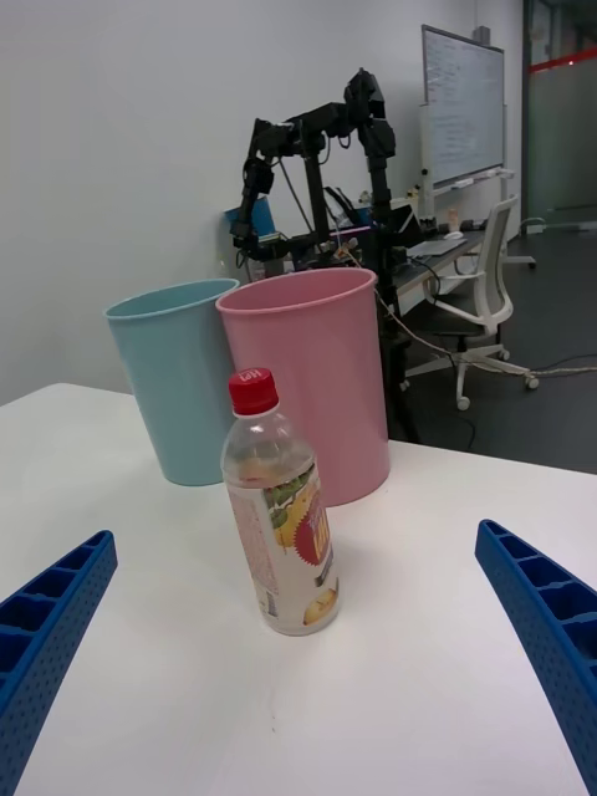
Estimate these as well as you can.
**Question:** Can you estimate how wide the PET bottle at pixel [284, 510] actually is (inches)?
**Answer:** 2.5 in

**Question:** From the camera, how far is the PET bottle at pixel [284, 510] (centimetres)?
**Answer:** I'd say 33.3 cm.

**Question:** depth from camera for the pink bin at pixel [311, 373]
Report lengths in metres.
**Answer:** The pink bin at pixel [311, 373] sits about 0.451 m away.

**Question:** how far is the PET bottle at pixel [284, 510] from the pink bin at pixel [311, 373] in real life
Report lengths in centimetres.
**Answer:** Best guess: 15.6 cm.

